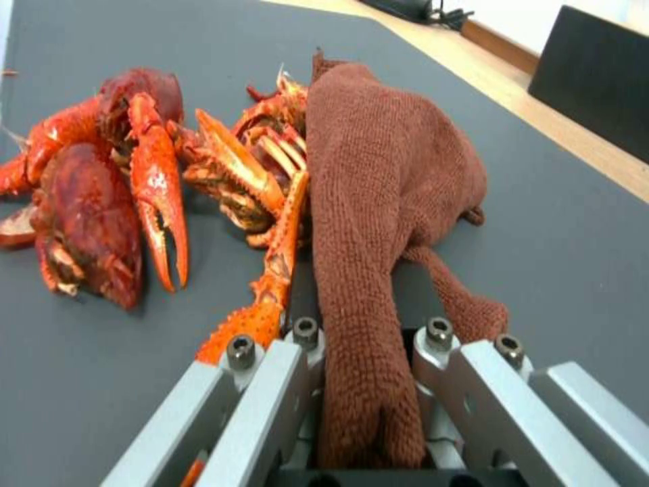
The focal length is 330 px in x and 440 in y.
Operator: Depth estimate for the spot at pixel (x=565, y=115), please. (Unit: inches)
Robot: Roughly 14.9 inches
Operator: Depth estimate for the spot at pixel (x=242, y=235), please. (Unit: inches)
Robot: Roughly 7.1 inches
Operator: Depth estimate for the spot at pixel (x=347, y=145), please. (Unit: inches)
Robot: Roughly 5.1 inches
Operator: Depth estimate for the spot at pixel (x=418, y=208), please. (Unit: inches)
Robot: Roughly 5.5 inches
